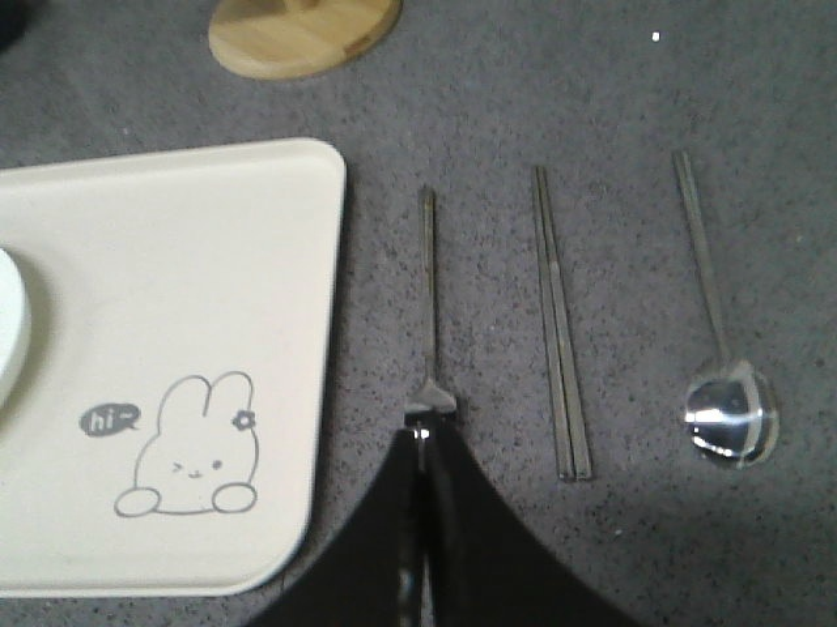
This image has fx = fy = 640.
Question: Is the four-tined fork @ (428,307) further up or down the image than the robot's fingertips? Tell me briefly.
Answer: The four-tined fork @ (428,307) is further up in the image.

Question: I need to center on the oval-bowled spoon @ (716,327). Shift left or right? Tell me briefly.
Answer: Right.

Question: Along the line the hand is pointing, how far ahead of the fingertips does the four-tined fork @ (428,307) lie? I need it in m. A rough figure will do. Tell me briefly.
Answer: About 0.21 m.

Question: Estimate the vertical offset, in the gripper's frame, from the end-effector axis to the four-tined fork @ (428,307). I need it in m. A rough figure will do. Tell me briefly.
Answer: It's 0.05 m down.

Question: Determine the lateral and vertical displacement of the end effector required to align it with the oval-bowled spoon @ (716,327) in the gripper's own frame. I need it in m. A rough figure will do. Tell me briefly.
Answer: Move 0.14 m right and 0.05 m down.

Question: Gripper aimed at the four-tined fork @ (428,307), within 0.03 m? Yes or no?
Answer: No.

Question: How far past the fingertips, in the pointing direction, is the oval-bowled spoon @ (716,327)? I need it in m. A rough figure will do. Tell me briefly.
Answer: 0.18 m from the fingertips.

